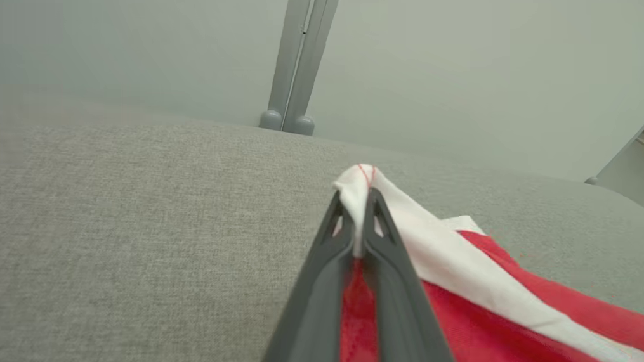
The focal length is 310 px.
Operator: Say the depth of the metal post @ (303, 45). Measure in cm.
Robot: 53.1 cm
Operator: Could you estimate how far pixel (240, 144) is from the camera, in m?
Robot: 0.261 m
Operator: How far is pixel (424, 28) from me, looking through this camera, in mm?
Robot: 537 mm
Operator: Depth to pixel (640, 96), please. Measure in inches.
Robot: 28.1 in
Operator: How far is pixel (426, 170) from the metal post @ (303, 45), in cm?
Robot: 33.5 cm
